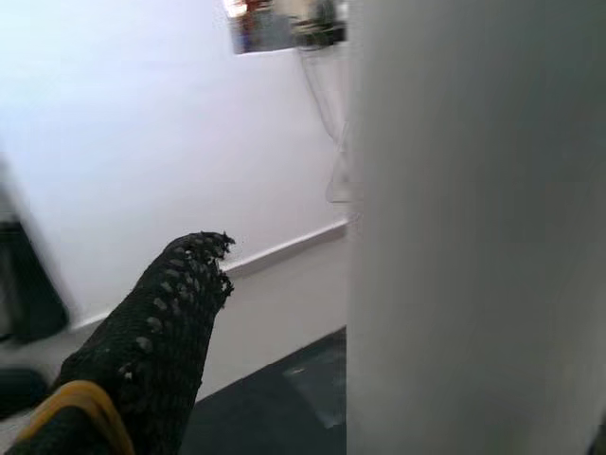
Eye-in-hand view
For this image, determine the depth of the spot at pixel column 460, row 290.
0.055 m.
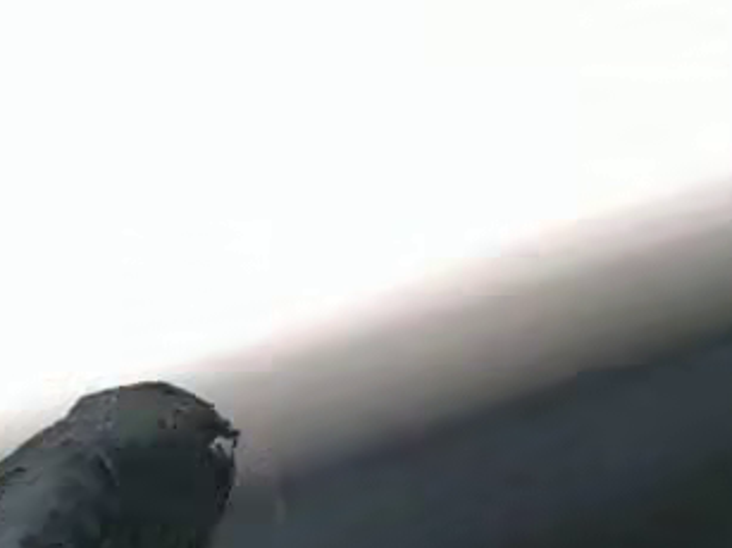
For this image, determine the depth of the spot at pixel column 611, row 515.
0.200 m.
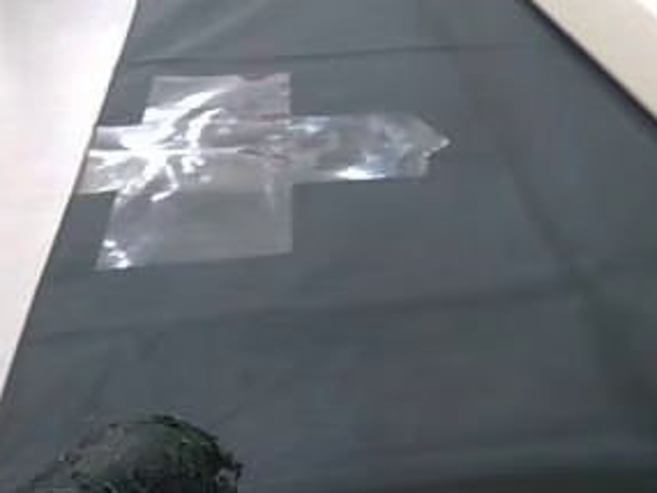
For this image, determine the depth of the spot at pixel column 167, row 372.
0.240 m.
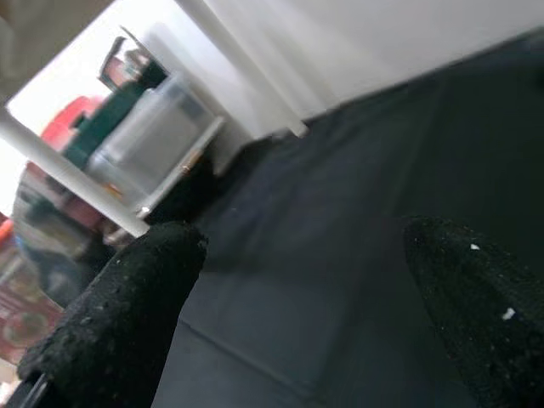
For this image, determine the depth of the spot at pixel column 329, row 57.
0.609 m.
